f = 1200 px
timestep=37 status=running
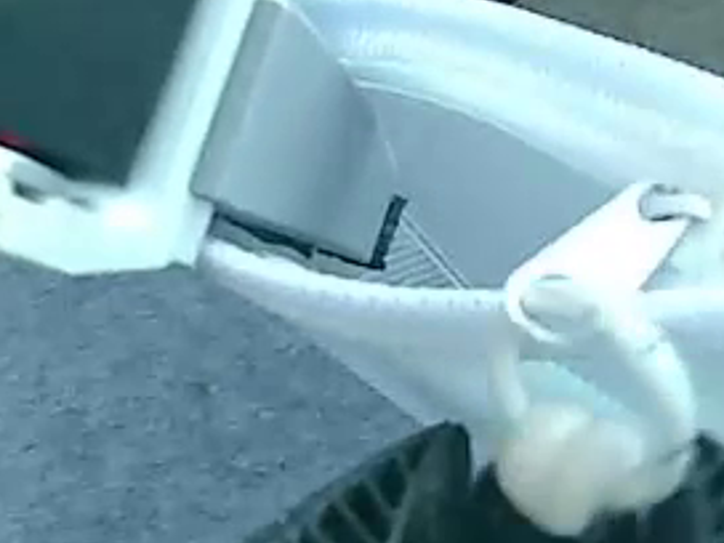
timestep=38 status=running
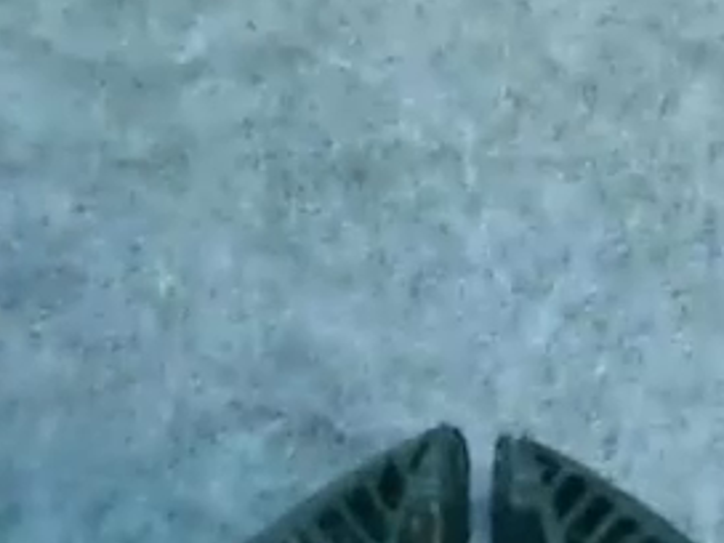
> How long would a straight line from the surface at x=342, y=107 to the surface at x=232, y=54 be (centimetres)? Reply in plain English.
2.0 centimeters
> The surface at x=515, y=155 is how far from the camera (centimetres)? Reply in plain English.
The surface at x=515, y=155 sits about 17.8 centimeters away.
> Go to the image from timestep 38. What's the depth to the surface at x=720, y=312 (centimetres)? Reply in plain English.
Depth: 16.5 centimeters.
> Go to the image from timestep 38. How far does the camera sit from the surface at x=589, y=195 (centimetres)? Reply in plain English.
The surface at x=589, y=195 sits about 17.4 centimeters away.
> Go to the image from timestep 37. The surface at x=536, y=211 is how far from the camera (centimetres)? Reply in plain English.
I'd estimate 15.4 centimeters.
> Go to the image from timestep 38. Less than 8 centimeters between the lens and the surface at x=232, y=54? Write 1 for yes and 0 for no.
0
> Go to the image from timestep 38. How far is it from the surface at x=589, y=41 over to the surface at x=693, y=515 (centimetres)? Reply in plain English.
Around 7.5 centimeters.
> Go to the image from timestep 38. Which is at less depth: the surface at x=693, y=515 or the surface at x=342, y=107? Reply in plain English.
The nearer one is the surface at x=693, y=515.
